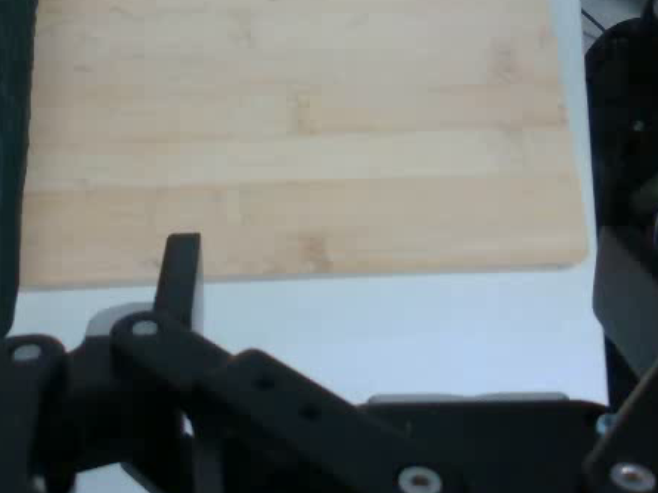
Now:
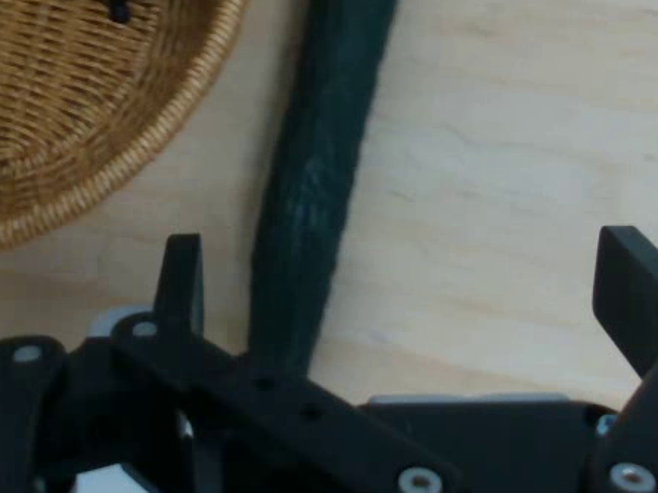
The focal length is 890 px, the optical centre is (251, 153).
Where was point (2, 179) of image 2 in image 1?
out of view
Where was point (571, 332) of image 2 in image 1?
[235, 143]
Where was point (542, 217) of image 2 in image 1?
[199, 62]
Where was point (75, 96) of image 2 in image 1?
out of view
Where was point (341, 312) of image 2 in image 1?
[45, 170]
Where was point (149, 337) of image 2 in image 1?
on the gripper
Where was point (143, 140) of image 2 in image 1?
out of view
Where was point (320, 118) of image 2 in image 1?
out of view
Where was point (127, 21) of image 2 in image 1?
out of view
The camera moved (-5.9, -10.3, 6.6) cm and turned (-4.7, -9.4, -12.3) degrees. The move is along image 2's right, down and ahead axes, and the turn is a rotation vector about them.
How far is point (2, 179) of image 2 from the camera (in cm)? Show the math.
Same point in image 1: out of view, so can't triangulate
Depth ~ 38.3 cm
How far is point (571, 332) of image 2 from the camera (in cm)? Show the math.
Same point in image 1: (235, 143)
Lens distortion: small
Without the rotation = (235, 143) rotated by (4.7, 9.4, 12.3) degrees = (392, 82)
Disparity in y = 82 - 332 = -250 px
Pixels from centre = 82 - 153 = -71 px
Depth = (focal length * move down - pixels from centre * move ahead) / disparity = (890 * (-10.3) - (-71) * 6.6) / (-250) = (-9167 - (-468.6)) / (-250) = -8698.4 / (-250) = 34.8 cm
